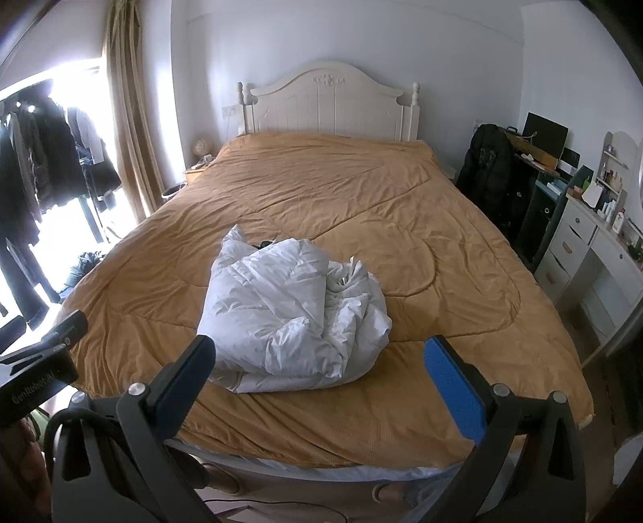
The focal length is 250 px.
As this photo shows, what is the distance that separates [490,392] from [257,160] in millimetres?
1548

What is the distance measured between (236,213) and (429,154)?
138.2 centimetres

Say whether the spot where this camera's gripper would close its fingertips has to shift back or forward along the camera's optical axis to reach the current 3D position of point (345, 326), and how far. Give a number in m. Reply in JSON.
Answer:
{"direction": "forward", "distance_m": 0.207}

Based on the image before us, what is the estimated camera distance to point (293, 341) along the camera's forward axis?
0.290 meters

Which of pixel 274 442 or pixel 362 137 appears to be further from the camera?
pixel 362 137

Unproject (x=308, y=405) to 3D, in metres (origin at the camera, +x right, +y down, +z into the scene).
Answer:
(-0.020, 0.225, 0.350)

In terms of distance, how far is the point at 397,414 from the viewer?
330 mm

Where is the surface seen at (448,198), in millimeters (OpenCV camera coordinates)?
(576, -298, 981)

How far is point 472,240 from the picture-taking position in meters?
0.709

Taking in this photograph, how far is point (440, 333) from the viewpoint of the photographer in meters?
0.455

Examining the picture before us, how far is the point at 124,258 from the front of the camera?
2.102ft

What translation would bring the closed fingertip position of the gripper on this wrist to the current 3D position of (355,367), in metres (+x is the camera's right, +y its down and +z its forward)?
(0.048, 0.109, 0.199)

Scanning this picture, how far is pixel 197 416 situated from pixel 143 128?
2222mm

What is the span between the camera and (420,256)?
25.47 inches

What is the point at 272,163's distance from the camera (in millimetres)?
1312

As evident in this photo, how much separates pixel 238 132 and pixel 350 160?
1.138 metres

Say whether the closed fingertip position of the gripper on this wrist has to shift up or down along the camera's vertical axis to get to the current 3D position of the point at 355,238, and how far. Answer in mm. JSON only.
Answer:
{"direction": "up", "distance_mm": 113}

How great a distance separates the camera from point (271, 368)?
11.60 inches

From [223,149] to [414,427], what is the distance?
6.440ft

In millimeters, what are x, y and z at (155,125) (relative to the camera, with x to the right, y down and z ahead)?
(-1439, -1212, 1531)

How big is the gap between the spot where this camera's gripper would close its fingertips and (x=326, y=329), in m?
0.212

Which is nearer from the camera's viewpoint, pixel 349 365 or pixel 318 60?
pixel 349 365

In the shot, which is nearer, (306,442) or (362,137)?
(306,442)

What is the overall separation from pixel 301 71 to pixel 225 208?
4.601ft

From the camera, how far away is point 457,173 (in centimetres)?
184.9
